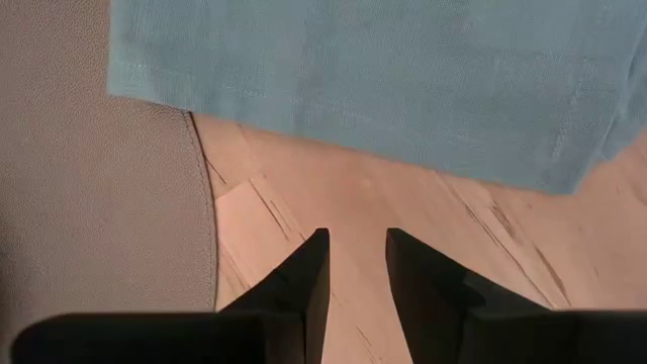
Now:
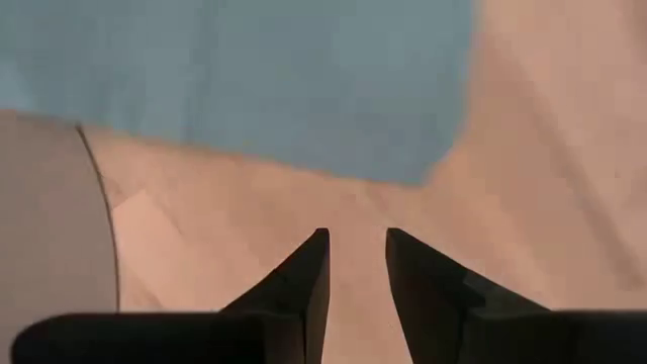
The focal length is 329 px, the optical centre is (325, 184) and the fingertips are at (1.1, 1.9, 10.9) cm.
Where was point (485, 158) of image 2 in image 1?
out of view
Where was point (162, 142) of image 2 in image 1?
[270, 133]
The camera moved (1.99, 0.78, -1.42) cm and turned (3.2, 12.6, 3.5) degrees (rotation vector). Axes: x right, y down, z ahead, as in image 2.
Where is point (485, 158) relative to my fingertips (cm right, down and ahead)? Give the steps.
Match in image 1: out of view, so can't triangulate
Depth ~ 17.0 cm
Right of the camera = (x - centre x) * depth / focal length = (485 - 325) * 17.0 / 329 = 8.3 cm
Down from the camera = (y - centre y) * depth / focal length = (158 - 184) * 17.0 / 329 = -1.3 cm
Offset = (right, down, depth) - fingertips = (8.3, -1.3, 17.0) - (1.1, 1.9, 10.9) = (7.2, -3.2, 6.1) cm
Between the fingers? no
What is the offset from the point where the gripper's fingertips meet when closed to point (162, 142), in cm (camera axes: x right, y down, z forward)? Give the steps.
Match in image 1: (270, 133)
Lens distortion: small, but there's too little parallax to triangulate reliably
Depth ~ 17.0 cm
Right of the camera = (x - centre x) * depth / focal length = (162 - 325) * 17.0 / 329 = -8.4 cm
Down from the camera = (y - centre y) * depth / focal length = (142 - 184) * 17.0 / 329 = -2.2 cm
Offset = (right, down, depth) - fingertips = (-8.4, -2.2, 17.0) - (1.1, 1.9, 10.9) = (-9.5, -4.1, 6.1) cm
Between the fingers? no
